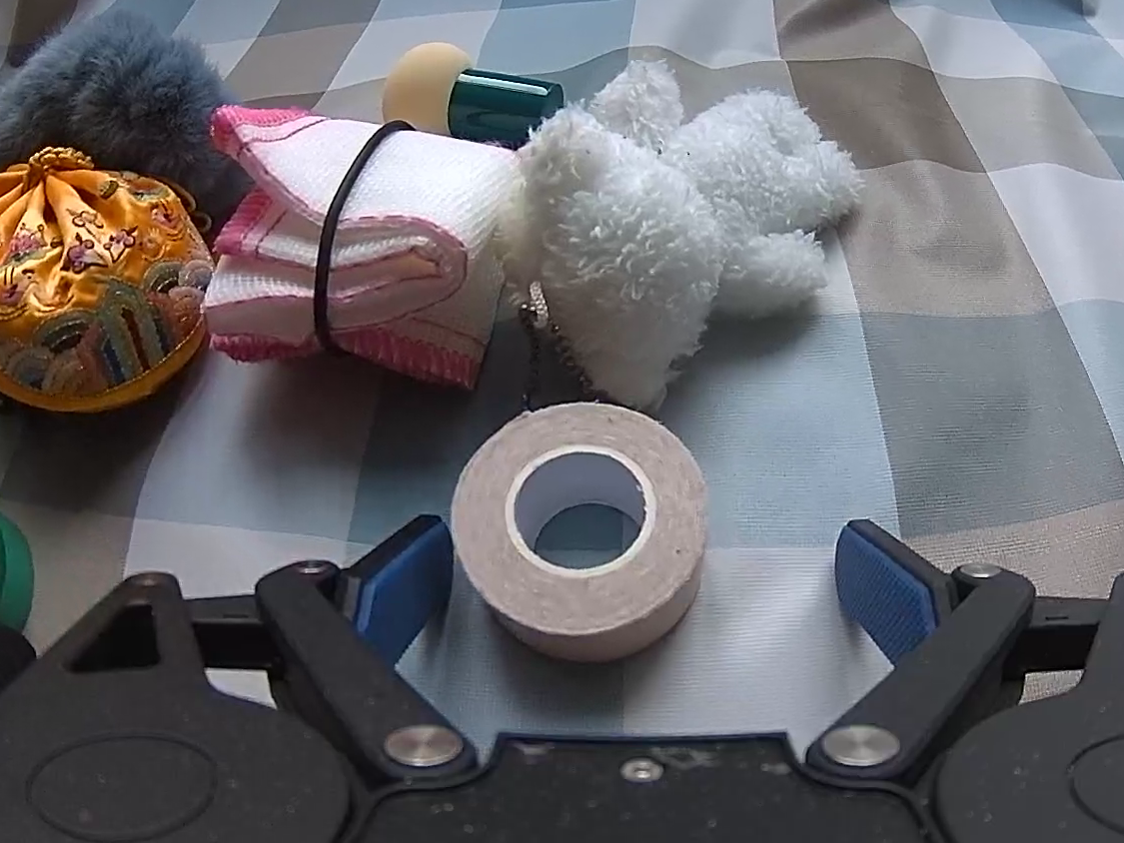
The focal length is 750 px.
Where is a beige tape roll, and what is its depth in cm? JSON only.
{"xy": [562, 456], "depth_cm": 14.3}
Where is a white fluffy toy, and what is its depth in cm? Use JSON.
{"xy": [645, 222], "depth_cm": 15.3}
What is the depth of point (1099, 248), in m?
0.21
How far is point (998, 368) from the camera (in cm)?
18.2
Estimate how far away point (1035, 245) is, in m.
0.21
